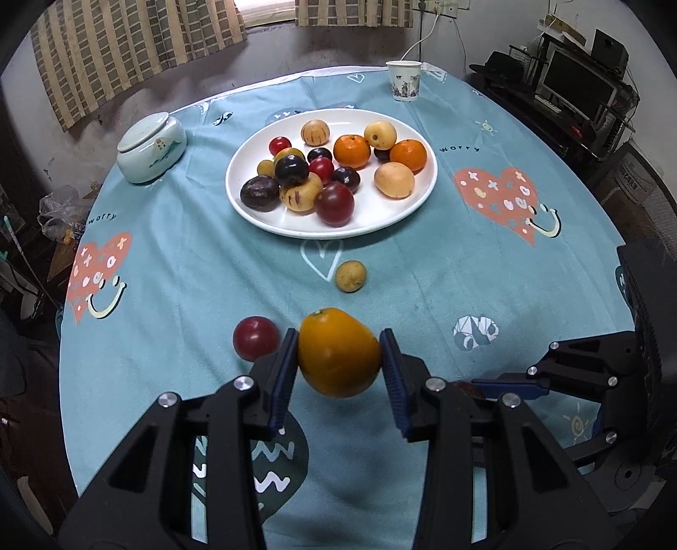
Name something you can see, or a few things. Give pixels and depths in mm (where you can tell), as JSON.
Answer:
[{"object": "pale lidded ceramic jar", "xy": [150, 146], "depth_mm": 291}, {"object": "round table", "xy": [529, 296], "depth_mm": 221}, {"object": "small yellow-green fruit", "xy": [350, 276], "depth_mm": 218}, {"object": "red plum", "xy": [255, 344], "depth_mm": 181}, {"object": "monitor", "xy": [579, 87]}, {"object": "paper cup", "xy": [404, 81], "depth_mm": 392}]

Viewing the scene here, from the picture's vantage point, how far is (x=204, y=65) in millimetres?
685

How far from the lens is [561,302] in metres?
0.214

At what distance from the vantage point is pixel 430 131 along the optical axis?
0.368m

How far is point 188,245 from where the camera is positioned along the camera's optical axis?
26.1 cm

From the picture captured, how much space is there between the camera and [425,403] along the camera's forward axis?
0.234 ft

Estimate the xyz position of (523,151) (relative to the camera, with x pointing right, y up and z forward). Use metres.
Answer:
(0.329, 0.208, 0.341)

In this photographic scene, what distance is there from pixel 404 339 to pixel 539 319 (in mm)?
154

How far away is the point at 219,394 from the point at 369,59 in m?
1.268

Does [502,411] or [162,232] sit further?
[162,232]

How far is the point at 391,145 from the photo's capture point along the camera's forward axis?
0.898ft

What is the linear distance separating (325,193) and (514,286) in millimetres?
217

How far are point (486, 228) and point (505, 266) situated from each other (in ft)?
0.169

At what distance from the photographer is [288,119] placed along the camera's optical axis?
0.342 meters

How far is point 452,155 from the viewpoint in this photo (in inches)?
13.11

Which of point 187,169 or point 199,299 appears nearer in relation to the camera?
point 199,299

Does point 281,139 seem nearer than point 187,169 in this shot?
Yes

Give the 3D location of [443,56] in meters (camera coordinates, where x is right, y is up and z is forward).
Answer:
(0.508, 1.031, 0.867)
